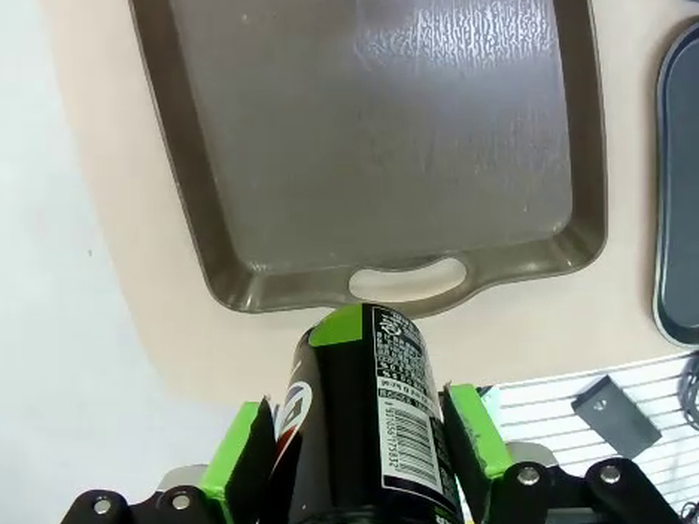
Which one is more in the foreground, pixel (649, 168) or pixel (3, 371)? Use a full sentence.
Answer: Of pixel (649, 168) and pixel (3, 371), the shallower in depth is pixel (649, 168).
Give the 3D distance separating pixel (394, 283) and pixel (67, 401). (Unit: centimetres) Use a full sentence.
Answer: distance from pixel (394, 283) to pixel (67, 401) is roughly 74.7 centimetres
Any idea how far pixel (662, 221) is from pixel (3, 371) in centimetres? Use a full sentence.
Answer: Measured point to point, pixel (662, 221) and pixel (3, 371) are 100.9 centimetres apart.
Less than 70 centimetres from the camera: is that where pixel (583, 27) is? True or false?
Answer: True
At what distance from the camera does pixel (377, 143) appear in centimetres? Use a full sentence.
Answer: Seen from the camera, pixel (377, 143) lies at a depth of 35.6 centimetres.
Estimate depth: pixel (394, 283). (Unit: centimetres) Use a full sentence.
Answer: The range from the camera to pixel (394, 283) is 39.5 centimetres.
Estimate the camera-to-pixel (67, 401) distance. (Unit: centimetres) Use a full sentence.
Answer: The depth of pixel (67, 401) is 85.8 centimetres.
